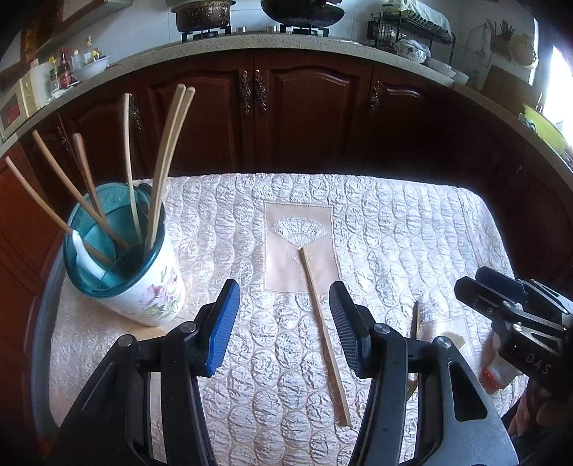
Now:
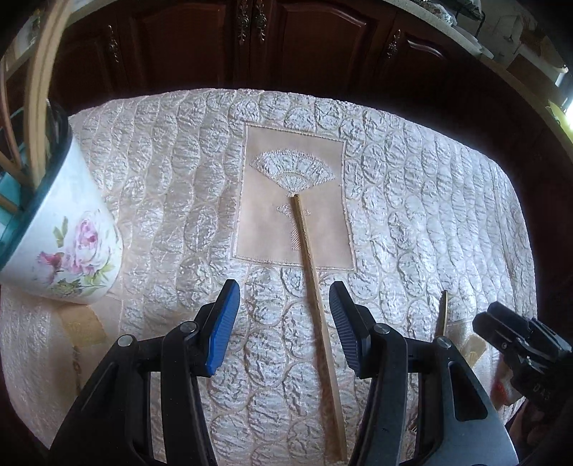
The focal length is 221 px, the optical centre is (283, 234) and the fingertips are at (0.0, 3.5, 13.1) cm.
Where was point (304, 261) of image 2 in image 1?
[310, 289]
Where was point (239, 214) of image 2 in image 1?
[265, 263]
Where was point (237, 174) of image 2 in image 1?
[262, 237]
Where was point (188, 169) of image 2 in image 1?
[228, 234]
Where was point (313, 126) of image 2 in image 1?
[310, 198]
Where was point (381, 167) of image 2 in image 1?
[360, 220]
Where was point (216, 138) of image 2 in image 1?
[245, 212]
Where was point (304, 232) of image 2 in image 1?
[308, 271]
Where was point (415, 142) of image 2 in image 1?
[386, 196]
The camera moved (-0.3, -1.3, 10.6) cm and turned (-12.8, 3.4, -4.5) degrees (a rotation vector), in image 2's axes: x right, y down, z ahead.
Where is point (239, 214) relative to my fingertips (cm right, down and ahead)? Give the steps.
Same point in image 1: (265, 263)
Lens distortion: too large to triangulate
Estimated depth ≈ 18.7 cm
Right of the camera = (x - centre x) × depth / focal length = (239 - 283) × 18.7 / 221 = -3.7 cm
Down from the camera = (y - centre y) × depth / focal length = (214 - 234) × 18.7 / 221 = -1.7 cm
Offset = (right, down, depth) - fingertips = (-3.7, -1.7, 18.7) - (0.0, 3.5, 13.1) = (-3.7, -5.2, 5.6) cm
Would closing now pinch that exact spot? no
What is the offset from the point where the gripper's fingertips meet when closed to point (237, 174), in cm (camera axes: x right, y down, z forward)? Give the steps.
Same point in image 1: (262, 237)
Lens distortion: too large to triangulate
Estimated depth ≈ 20.0 cm
Right of the camera ≈ -4.4 cm
Down from the camera ≈ -5.7 cm
Offset = (right, down, depth) - fingertips = (-4.4, -5.7, 20.0) - (0.0, 3.5, 13.1) = (-4.4, -9.2, 6.9) cm
Would closing now pinch that exact spot? no
